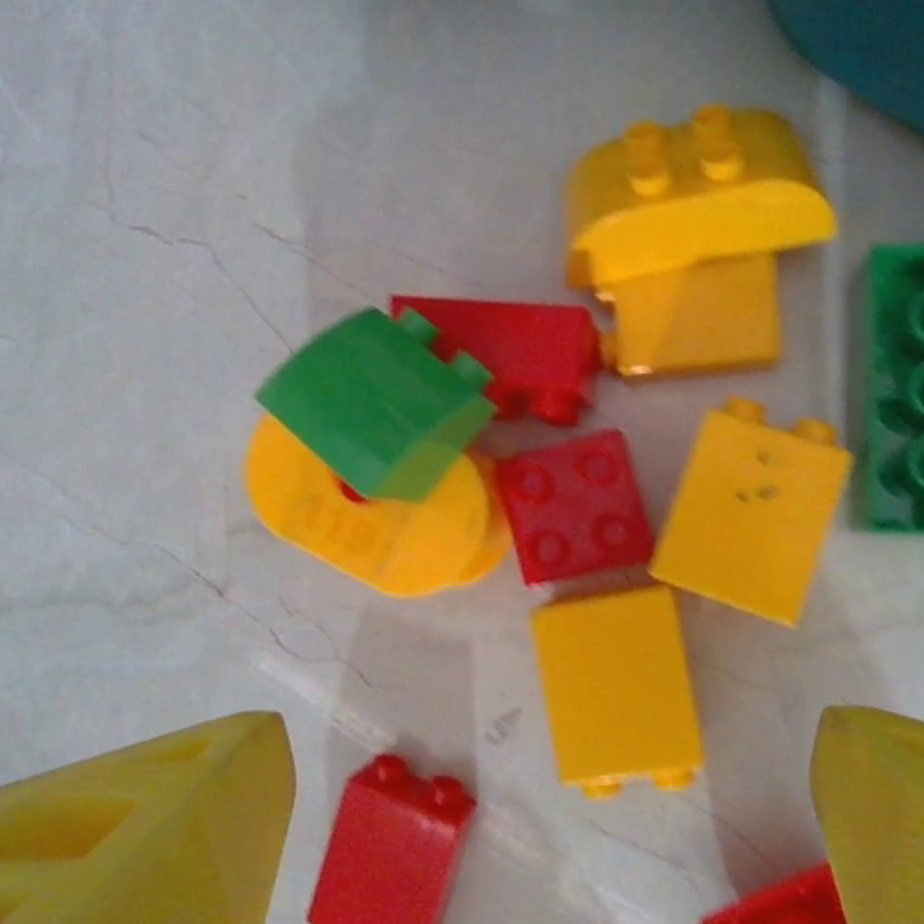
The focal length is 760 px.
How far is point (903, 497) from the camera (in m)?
0.17
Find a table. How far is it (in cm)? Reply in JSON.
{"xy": [126, 231], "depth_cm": 23.2}
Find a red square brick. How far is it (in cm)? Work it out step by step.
Location: (570, 505)
Edges: (557, 444), (591, 574)
Apparent size = √((591 - 557)² + (574 - 444)²) = 134 px
Actual size ≈ 3.2 cm
Distance from the camera = focal length · actual size / apparent size = 760 · 3.2 / 134 = 18.1 cm
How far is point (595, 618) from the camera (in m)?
0.16
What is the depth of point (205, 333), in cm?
22.3
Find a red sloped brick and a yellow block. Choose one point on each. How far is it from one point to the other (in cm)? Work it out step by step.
Red sloped brick: pixel (389, 840), depth ≈ 18.5 cm
Yellow block: pixel (618, 682), depth ≈ 16.2 cm
Offset across the image ≈ 7.1 cm
Depth offset = 18.5 - 16.2 = 2.3 cm
Distance = √(offset across the image² + depth offset²) = √(7.1² + 2.3²) = 7.5 cm
